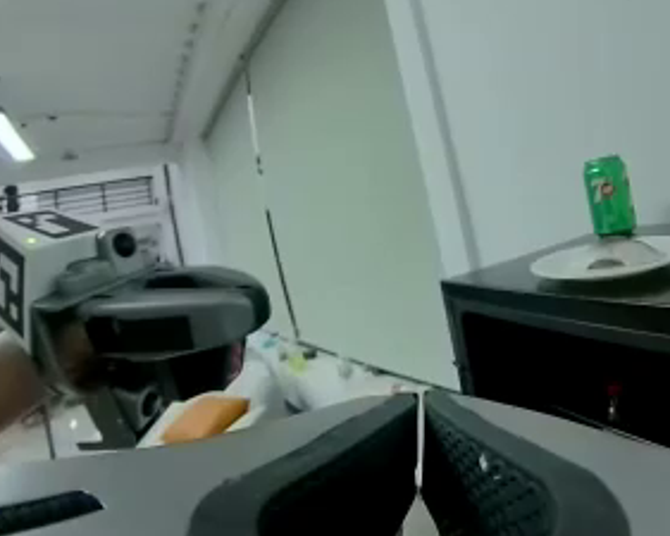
**Question:** Please tell me the depth of point x=628, y=303 as seen from the camera. Answer in a sentence.
**Answer:** It's about 189 mm away.

**Question:** Determine whether point x=380, y=194 is positioned at a distance of less than 860 mm from the camera.
**Answer:** no

**Question:** So how far away from us is point x=84, y=134 in this picture? Tell me briefly.
**Answer:** Around 3576 mm.

**Question:** camera to point x=356, y=446 distance pls
Answer in a sentence.
**Answer:** Point x=356, y=446 sits about 87 mm away.

